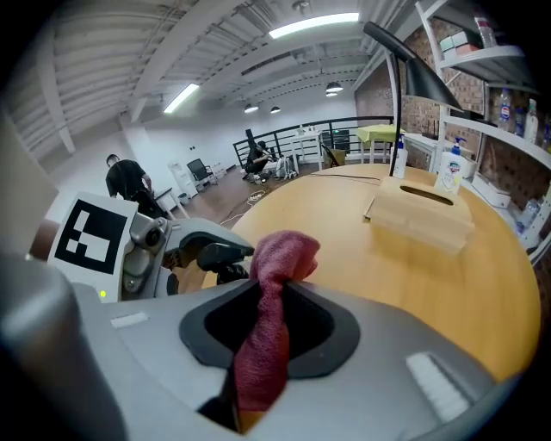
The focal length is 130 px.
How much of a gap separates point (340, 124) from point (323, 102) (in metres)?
1.395

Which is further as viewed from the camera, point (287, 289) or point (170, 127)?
point (170, 127)

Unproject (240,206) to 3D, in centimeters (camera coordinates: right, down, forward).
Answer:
(-57.4, -17.1, 221.2)

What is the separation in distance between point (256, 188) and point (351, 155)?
230.9 cm

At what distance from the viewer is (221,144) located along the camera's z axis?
4233mm

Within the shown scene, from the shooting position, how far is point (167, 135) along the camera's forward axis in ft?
8.888

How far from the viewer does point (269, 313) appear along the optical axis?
8.8 centimetres

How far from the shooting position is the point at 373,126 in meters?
1.605

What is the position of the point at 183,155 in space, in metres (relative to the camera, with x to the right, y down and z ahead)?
(-2.690, -1.816, 3.232)

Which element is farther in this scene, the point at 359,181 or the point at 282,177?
the point at 282,177

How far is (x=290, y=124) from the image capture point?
14.195ft

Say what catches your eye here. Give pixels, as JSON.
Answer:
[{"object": "white pump bottles", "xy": [447, 168]}, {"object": "dark red terry cloth", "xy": [263, 344]}]

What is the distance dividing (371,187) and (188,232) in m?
0.509

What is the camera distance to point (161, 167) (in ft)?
8.973

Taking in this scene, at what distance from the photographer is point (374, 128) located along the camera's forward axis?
146.4 cm

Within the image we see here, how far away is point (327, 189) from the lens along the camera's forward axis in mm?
445

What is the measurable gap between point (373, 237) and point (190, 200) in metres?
4.080

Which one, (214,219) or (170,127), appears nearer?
(214,219)
